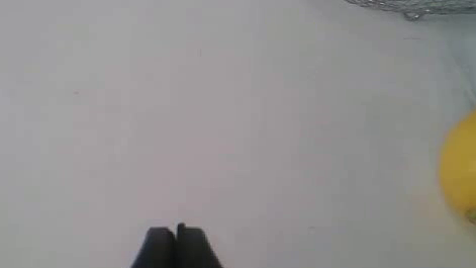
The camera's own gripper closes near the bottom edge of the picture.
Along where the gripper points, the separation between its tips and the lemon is 9 centimeters.
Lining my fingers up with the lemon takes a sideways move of 12 centimeters right.
